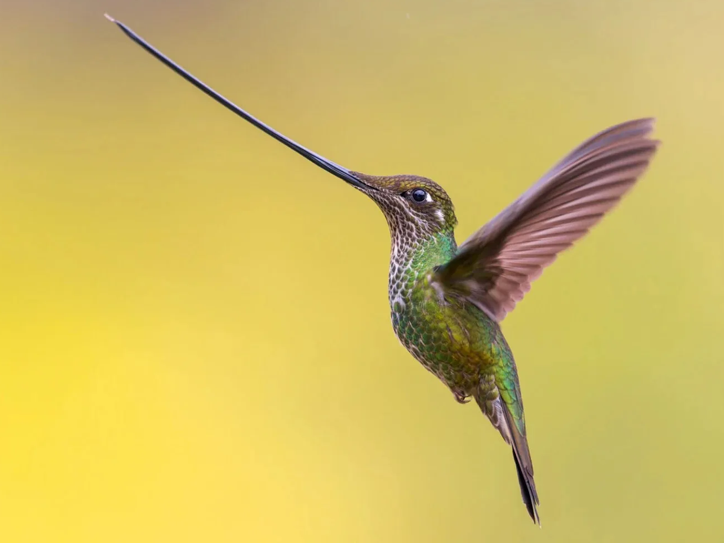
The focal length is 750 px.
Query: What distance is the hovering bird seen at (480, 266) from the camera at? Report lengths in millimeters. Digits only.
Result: 208
